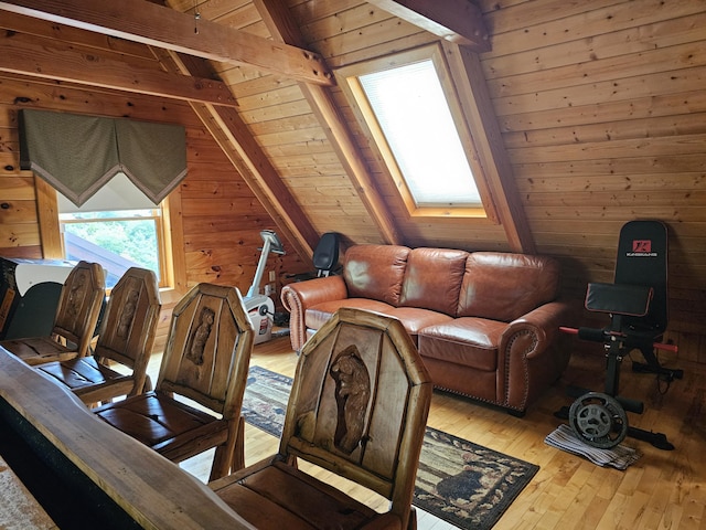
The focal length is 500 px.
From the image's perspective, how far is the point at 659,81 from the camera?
2.41 meters

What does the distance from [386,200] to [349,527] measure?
129 inches

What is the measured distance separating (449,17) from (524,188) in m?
1.47

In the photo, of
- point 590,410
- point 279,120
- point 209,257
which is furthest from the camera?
point 209,257

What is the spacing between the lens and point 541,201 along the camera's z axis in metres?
3.45

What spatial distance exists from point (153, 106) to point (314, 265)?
2.04 m

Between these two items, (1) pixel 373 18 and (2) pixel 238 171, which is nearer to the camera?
(1) pixel 373 18

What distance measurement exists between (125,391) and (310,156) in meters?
2.61

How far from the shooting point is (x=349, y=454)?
139cm

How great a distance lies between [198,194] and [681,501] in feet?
13.7

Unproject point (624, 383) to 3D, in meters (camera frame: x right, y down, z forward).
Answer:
(1.97, 0.86, 3.60)

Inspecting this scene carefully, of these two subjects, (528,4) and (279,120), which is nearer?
(528,4)

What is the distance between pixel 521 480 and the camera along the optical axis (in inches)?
95.9

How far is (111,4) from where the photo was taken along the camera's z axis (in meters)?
2.36

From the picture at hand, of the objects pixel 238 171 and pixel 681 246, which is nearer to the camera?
pixel 681 246

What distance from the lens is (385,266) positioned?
14.4ft

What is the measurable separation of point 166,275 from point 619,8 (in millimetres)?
3995

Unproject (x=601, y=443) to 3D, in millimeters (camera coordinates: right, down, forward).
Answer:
(1328, 951, 2650)

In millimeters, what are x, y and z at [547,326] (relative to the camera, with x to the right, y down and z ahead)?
(1197, 377, 3053)

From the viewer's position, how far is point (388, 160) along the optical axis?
3852 mm

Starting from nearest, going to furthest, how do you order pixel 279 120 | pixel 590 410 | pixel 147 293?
pixel 147 293
pixel 590 410
pixel 279 120

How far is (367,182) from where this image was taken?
13.3 ft

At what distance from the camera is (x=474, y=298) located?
381 cm
